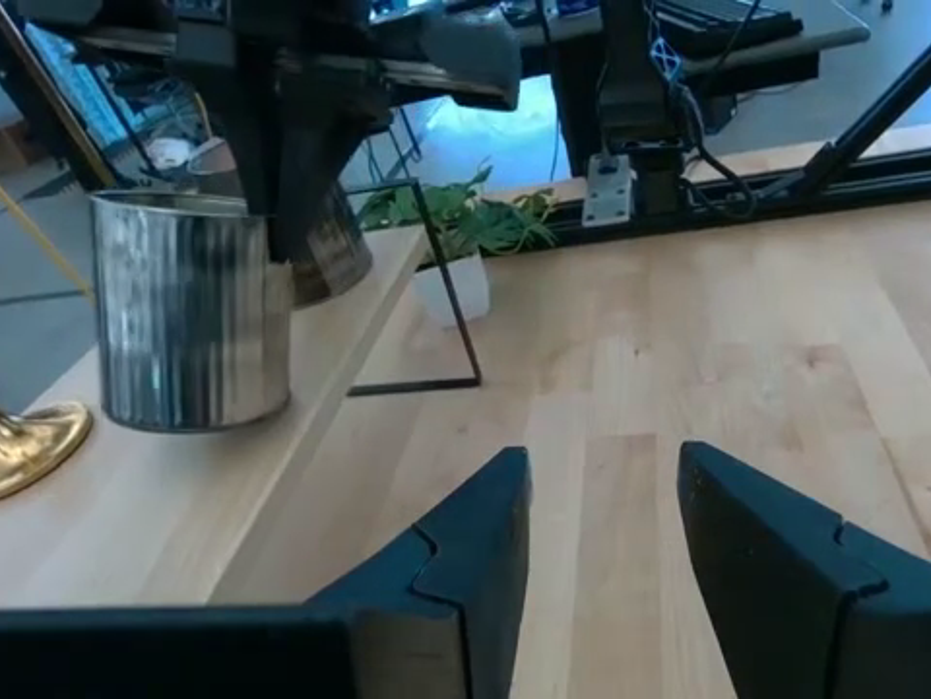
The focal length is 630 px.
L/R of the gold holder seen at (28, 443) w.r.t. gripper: left
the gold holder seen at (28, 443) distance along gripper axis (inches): 6.6
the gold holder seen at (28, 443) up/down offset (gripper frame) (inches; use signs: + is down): 3.4
